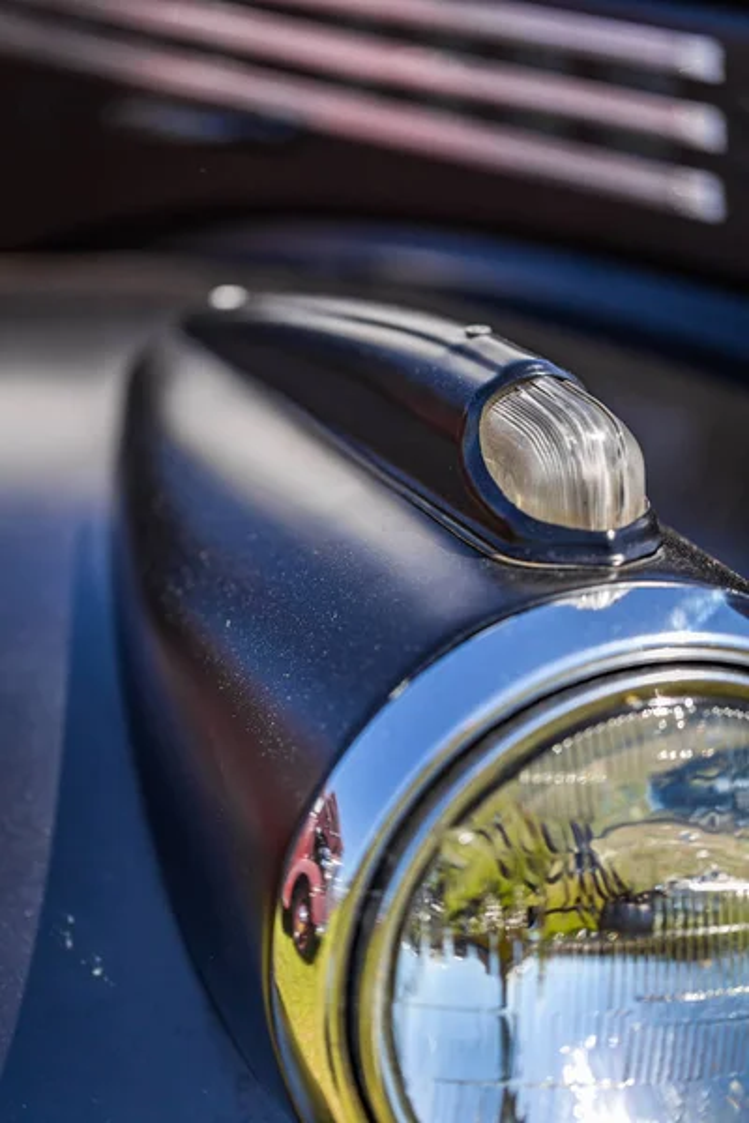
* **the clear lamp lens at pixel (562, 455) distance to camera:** 615 millimeters
